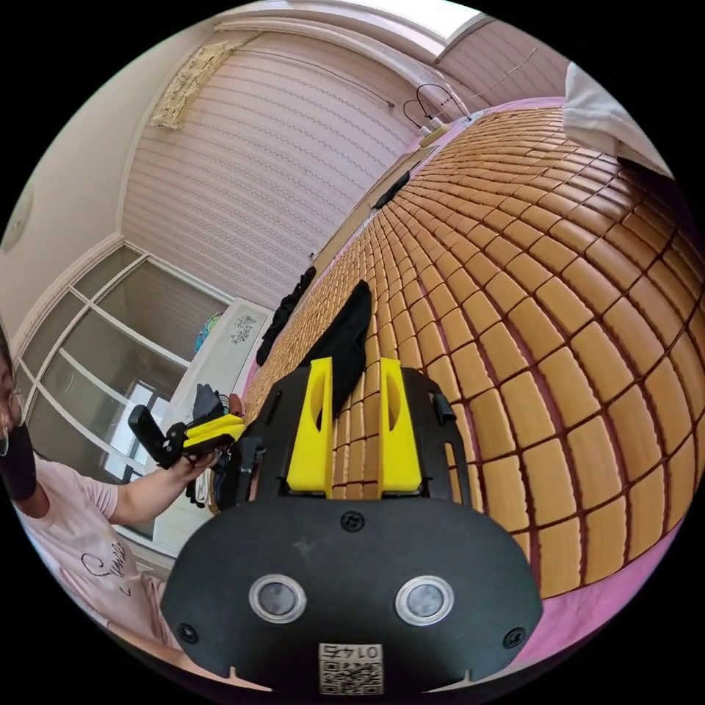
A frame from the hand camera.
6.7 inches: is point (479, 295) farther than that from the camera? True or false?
False.

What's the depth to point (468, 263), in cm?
15.2 centimetres.

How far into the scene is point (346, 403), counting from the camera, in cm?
21.9 centimetres.

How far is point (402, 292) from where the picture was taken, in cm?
22.5 centimetres.

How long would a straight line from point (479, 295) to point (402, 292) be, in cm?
10.5 centimetres.

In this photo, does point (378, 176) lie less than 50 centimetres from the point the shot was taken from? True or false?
False.

